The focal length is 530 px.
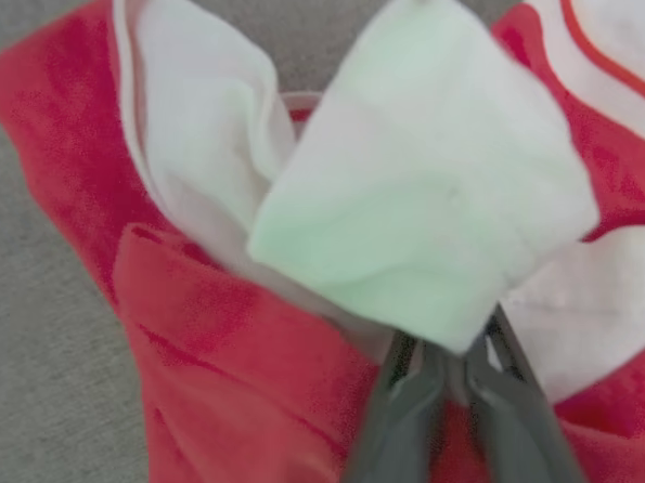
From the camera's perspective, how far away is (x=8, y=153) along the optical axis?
17.7 cm

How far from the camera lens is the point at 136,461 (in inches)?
6.66

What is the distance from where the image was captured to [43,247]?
0.174m

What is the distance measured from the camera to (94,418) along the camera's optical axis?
0.171 metres

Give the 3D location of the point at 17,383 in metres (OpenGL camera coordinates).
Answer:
(-0.086, -0.042, -0.175)

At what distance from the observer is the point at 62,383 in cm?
17.3

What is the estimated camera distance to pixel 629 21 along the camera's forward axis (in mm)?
140

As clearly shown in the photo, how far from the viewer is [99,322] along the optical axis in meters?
0.171

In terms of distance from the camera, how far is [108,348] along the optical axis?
0.170 metres

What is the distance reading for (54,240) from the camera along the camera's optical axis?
174 mm

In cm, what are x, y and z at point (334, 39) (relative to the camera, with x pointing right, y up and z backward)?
(0.4, 5.9, -16.2)
